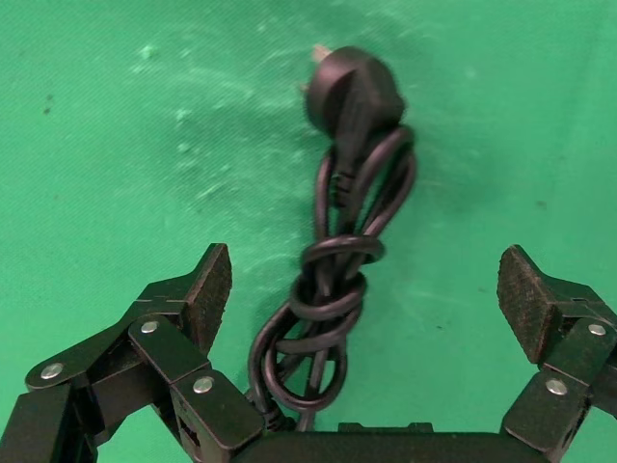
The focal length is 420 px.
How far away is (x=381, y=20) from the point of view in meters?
0.166

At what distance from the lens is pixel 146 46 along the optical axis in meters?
0.174

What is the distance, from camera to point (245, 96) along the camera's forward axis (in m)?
0.177

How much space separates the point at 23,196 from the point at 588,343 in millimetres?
223

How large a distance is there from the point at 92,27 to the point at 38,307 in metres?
0.132

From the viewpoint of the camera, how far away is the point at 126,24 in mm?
172

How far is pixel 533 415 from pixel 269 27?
160 millimetres

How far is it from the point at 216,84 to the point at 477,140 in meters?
0.112

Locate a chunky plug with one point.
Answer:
(354, 92)

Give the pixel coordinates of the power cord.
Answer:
(331, 280)

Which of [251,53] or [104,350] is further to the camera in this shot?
[251,53]

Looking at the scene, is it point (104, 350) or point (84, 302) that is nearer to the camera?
point (104, 350)

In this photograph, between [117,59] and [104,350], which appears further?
[117,59]

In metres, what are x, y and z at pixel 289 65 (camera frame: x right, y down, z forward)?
(-0.007, -0.068, 0.172)

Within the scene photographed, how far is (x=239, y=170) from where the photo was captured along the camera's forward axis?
0.607 feet

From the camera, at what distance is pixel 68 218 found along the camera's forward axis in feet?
0.642

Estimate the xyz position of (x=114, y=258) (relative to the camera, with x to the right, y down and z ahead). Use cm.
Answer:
(-9.0, 1.3, 20.1)

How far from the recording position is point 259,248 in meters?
0.194

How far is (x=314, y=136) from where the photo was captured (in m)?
0.178
